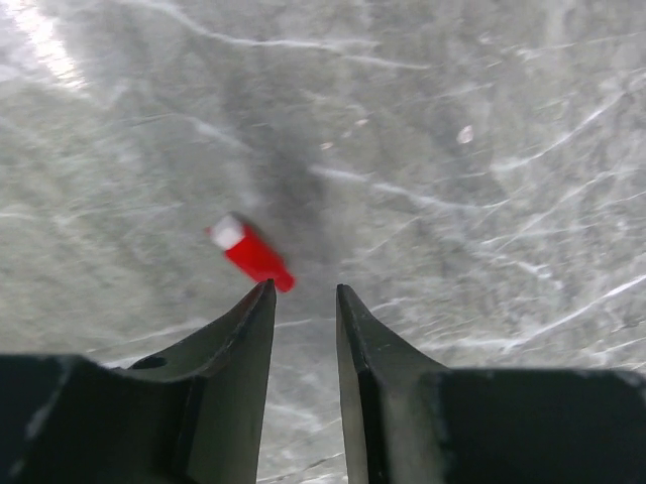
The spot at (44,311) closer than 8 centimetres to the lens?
no
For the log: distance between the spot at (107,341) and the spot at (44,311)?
2.8 centimetres or so.
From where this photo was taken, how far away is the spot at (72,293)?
Maybe 15.9 centimetres.
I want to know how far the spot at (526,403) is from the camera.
3.2 centimetres from the camera.
